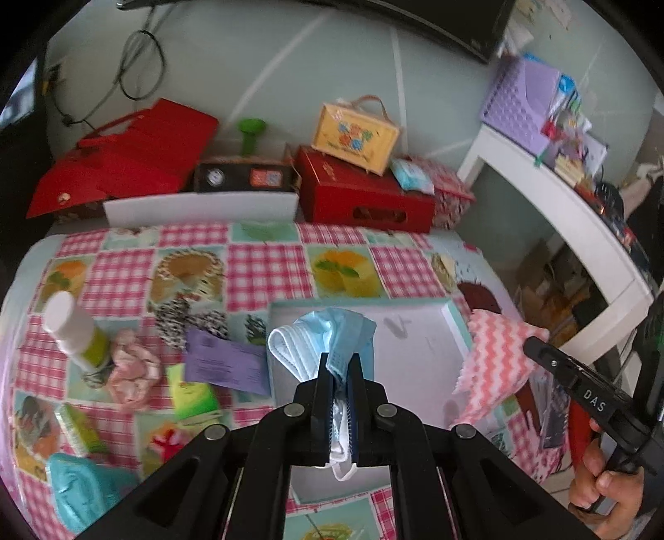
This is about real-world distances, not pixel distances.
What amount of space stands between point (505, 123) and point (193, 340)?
0.894 m

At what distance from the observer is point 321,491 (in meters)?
0.193

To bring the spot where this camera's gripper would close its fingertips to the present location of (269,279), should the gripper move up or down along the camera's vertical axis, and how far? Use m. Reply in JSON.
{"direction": "up", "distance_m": 0.053}

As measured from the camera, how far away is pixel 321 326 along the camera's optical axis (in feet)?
0.429

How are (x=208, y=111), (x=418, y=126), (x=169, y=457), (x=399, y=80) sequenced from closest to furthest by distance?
(x=169, y=457) → (x=208, y=111) → (x=399, y=80) → (x=418, y=126)

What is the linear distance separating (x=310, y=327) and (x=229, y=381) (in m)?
0.146

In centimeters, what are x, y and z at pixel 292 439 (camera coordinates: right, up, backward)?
(-1.3, -4.5, -6.8)

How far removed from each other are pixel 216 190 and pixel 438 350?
17.60 inches

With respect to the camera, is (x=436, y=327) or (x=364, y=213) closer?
(x=436, y=327)

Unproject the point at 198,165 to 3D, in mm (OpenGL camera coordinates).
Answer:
(-232, 214, -347)

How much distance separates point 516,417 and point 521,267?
59.43 inches

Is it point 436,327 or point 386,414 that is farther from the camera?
point 436,327

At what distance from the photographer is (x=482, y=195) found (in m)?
0.899

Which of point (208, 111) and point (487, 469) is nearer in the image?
point (487, 469)

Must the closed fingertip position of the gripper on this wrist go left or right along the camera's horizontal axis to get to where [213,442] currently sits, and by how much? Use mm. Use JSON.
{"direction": "left", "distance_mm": 35}

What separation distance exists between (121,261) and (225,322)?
0.219 metres

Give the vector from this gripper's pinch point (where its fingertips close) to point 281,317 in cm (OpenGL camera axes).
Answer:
(-6.8, 0.4, -18.0)

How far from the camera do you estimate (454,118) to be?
2.034 ft

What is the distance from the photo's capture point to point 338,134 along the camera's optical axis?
531 millimetres

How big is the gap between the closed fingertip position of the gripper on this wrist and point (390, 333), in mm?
227

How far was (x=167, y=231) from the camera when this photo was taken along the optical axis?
1.125 ft

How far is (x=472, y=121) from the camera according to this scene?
62.8 cm

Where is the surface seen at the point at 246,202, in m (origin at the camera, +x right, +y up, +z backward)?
(-0.162, 0.162, -0.419)

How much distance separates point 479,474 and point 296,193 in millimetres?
482

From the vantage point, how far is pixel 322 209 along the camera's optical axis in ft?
1.662

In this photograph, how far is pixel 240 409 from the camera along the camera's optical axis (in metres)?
0.233

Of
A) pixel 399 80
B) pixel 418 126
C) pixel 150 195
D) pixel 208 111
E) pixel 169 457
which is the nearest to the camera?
pixel 169 457
